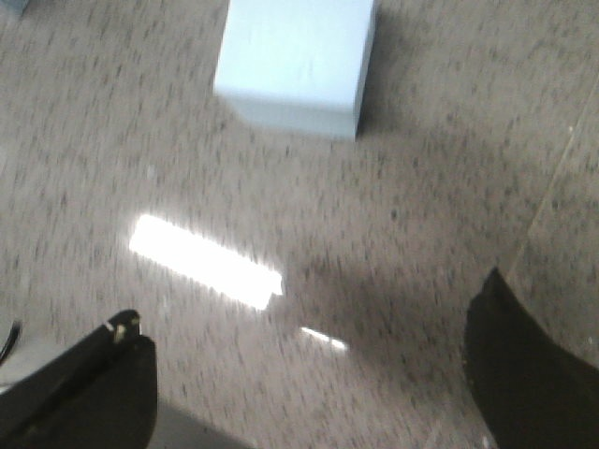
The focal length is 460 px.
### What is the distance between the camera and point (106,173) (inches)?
10in

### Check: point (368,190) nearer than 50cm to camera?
yes

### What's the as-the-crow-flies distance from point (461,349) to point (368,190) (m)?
0.09m

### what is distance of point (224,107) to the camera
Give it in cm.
25cm

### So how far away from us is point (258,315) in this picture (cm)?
24cm

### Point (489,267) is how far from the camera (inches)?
9in

